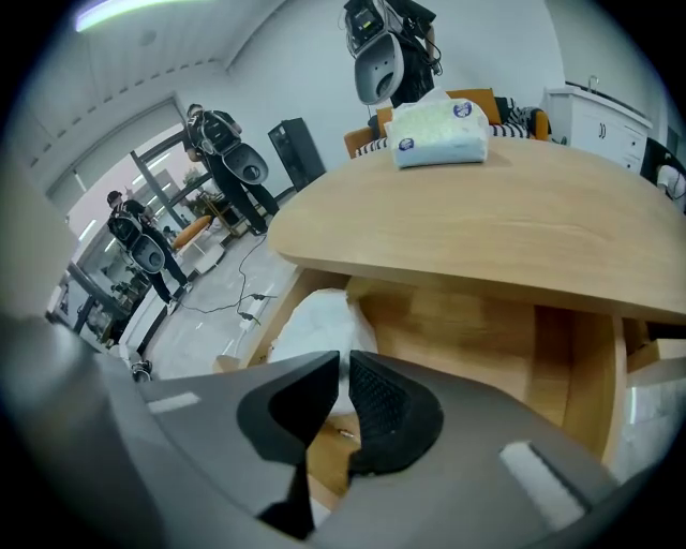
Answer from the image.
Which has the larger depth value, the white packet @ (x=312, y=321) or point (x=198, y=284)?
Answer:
point (x=198, y=284)
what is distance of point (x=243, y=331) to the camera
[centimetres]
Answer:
74.3 centimetres
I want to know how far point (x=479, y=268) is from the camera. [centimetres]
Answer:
7.4 centimetres
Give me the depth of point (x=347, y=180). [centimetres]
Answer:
26.5 centimetres
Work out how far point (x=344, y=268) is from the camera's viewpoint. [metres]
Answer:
0.123 metres
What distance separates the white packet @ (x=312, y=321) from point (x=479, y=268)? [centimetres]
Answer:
12.7 centimetres
